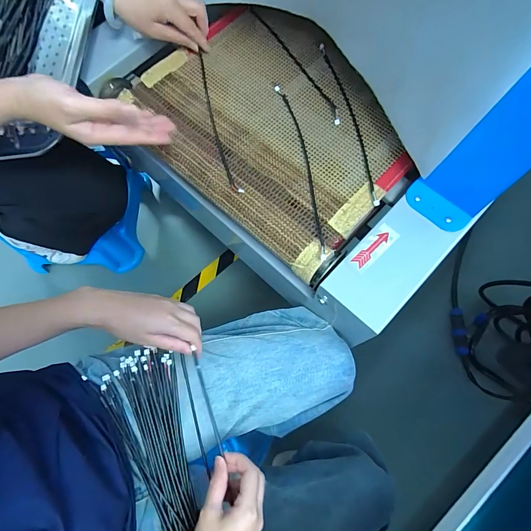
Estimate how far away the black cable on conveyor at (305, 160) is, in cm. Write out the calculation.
Endpoints: (280, 87), (327, 257)
Actual size ≈ 23.8 cm
Apparent size = √((327 - 280)² + (257 - 87)²) = 176 px
Focal length ≈ 340 px
Distance from the camera = focal length · actual size / apparent size = 340 · 23.8 / 176 = 46.0 cm
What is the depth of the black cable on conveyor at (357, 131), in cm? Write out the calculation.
Endpoints: (324, 45), (379, 205)
Actual size ≈ 23.9 cm
Apparent size = √((379 - 324)² + (205 - 45)²) = 169 px
Distance from the camera = focal length · actual size / apparent size = 340 · 23.9 / 169 = 48.1 cm
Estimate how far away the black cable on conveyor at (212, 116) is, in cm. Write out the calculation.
Endpoints: (198, 52), (241, 193)
Actual size ≈ 21.0 cm
Apparent size = √((241 - 198)² + (193 - 52)²) = 147 px
Distance from the camera = focal length · actual size / apparent size = 340 · 21.0 / 147 = 48.6 cm
